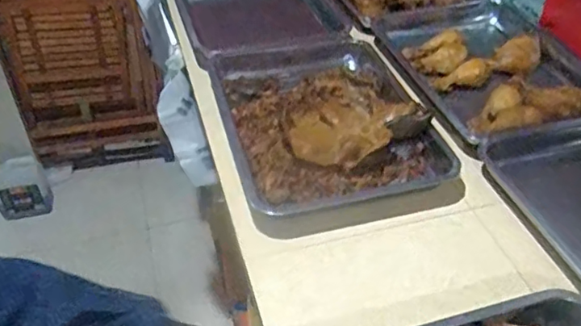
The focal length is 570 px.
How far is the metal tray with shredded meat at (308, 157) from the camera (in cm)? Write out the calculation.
Edge pixels: (243, 189), (450, 148)
Actual size ≈ 31.3 cm
Size in pixels = √((450 - 243)² + (189 - 148)²) = 211 px
Distance from the camera = focal length · actual size / size in pixels = 570 · 31.3 / 211 = 84.6 cm
